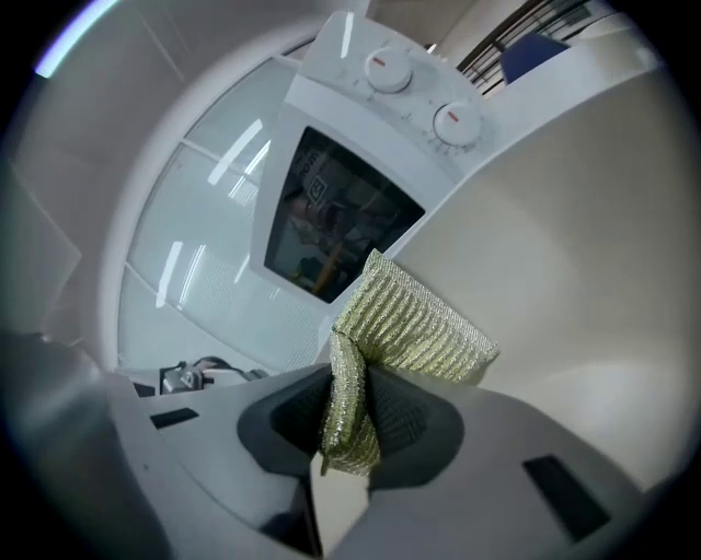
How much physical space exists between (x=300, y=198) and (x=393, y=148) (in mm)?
129

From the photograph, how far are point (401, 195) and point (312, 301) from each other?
0.278m

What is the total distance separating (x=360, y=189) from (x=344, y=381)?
7.34 inches

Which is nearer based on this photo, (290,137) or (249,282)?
(290,137)

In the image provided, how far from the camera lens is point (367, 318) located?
0.358ft

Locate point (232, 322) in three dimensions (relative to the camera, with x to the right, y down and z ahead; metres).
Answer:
(-0.780, 0.273, 0.909)

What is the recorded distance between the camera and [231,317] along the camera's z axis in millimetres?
906

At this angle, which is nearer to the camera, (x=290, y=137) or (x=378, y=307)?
(x=378, y=307)

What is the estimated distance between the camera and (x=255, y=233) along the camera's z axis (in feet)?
0.842

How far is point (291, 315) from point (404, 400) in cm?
104.8

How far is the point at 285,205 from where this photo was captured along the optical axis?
210 mm

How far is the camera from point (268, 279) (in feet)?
1.123

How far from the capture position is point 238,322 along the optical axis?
92.0cm

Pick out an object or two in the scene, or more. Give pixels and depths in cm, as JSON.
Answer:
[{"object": "folded yellow-green scrubber", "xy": [411, 327], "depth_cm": 11.0}]

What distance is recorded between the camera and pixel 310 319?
3.396ft

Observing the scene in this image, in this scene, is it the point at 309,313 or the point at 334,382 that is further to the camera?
the point at 309,313

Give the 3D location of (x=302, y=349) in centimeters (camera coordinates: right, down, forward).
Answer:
(-34.5, 46.9, 103.8)

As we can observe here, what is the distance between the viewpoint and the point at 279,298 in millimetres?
987
